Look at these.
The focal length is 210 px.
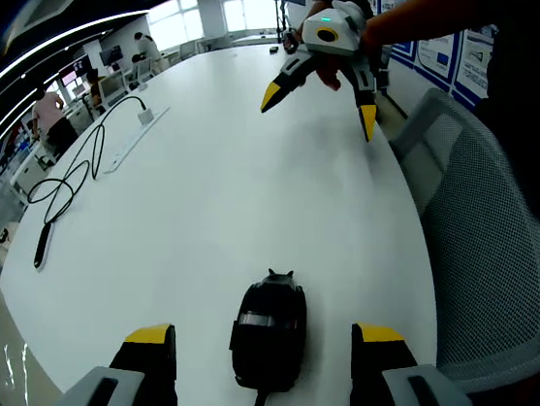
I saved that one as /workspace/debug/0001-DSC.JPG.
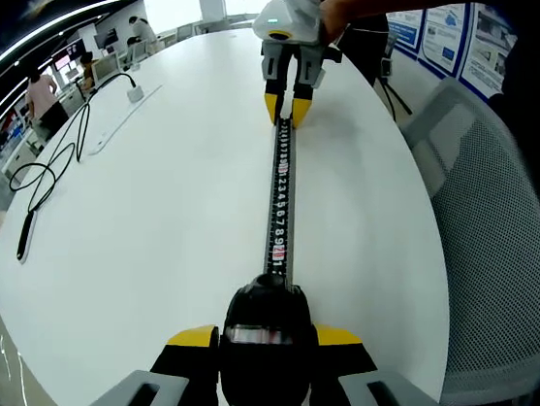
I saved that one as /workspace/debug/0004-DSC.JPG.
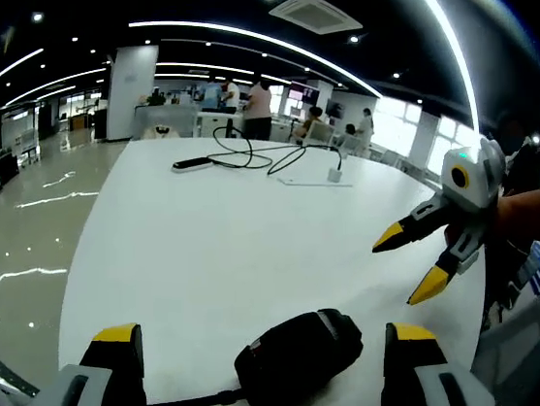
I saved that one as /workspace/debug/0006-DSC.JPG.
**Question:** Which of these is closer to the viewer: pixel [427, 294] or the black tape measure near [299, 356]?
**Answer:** The black tape measure near [299, 356]

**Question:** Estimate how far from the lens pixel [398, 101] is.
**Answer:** ~4.264m

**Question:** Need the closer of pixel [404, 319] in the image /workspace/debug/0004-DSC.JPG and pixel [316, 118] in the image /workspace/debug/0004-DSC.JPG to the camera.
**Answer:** Pixel [404, 319] in the image /workspace/debug/0004-DSC.JPG

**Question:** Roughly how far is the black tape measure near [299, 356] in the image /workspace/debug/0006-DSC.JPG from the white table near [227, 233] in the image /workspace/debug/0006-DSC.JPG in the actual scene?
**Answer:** ~0.231m

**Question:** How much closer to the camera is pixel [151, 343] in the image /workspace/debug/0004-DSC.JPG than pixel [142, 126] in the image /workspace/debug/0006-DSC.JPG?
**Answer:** 1.276m

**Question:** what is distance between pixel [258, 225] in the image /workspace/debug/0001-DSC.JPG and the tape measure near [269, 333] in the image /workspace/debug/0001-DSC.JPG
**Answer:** ~0.157m

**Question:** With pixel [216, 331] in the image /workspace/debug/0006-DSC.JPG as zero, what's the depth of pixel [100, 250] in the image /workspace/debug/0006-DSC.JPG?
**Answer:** ~0.042m

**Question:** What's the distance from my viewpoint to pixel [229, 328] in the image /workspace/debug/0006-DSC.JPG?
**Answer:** ~0.166m

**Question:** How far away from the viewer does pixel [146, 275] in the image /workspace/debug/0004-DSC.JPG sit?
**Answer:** ~0.172m

